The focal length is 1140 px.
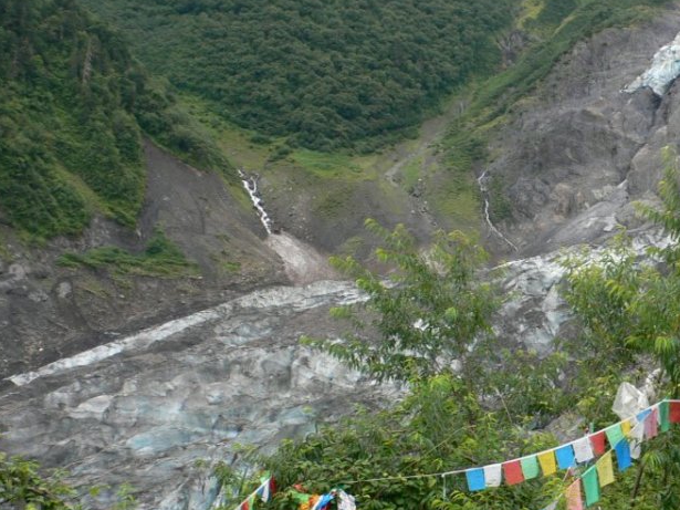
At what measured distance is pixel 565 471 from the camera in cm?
554

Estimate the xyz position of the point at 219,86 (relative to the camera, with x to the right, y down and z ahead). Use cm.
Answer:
(-719, -1028, 7217)

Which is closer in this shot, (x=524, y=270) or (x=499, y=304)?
(x=499, y=304)

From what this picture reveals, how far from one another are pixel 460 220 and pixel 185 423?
2732 centimetres

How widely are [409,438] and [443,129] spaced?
64.0m

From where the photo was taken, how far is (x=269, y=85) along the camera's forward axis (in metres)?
71.7

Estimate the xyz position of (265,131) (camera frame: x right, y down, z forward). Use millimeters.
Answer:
(-4189, -7233, 68441)

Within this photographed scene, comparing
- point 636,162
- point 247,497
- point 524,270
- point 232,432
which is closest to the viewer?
point 247,497

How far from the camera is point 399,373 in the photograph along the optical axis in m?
15.2

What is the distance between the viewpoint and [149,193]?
5180 cm

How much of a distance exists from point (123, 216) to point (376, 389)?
20291 millimetres

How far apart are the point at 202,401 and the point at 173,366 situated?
8.67 ft

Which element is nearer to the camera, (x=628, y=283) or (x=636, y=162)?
(x=628, y=283)

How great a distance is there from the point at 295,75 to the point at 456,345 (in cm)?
5897

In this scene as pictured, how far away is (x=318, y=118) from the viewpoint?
225ft

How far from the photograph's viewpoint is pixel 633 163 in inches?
2259

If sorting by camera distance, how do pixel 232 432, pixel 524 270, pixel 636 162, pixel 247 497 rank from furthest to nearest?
pixel 636 162, pixel 524 270, pixel 232 432, pixel 247 497

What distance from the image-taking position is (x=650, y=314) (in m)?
5.99

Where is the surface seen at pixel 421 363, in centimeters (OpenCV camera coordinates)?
(105, 139, 1468)

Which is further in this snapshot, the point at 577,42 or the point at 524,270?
the point at 577,42

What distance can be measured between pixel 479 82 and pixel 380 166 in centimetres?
1486

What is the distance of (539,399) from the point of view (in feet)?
42.0

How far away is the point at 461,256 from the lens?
1579cm
